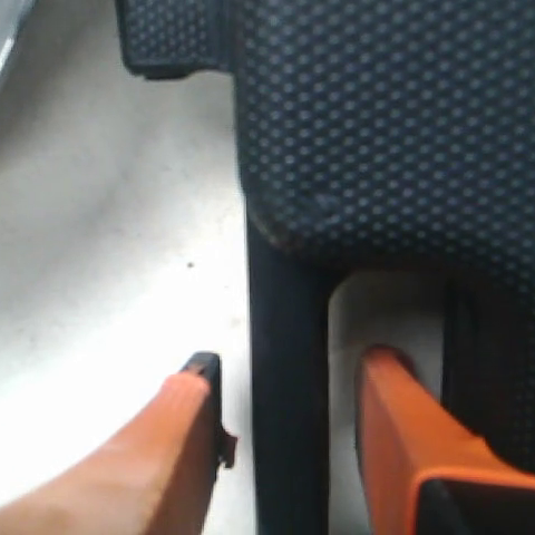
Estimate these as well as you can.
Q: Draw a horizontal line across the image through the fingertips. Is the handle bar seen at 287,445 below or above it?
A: below
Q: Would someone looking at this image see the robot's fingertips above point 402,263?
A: no
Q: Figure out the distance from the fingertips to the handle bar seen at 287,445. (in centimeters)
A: roughly 1.2 centimeters
